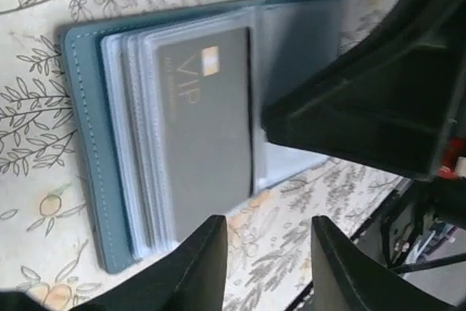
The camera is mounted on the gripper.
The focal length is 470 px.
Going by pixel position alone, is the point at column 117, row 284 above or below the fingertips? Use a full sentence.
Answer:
In the picture, the point at column 117, row 284 is below the fingertips.
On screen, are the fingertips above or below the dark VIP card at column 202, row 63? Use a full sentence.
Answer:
The fingertips appear below the dark VIP card at column 202, row 63 in the picture.
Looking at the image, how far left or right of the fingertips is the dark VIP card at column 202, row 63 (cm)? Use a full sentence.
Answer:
To be in line with the dark VIP card at column 202, row 63, the fingertips should slide 2.8 centimeters to the left.
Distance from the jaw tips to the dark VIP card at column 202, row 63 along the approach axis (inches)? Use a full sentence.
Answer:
The approach depth from the fingertips to the dark VIP card at column 202, row 63 is about 2.7 inches.
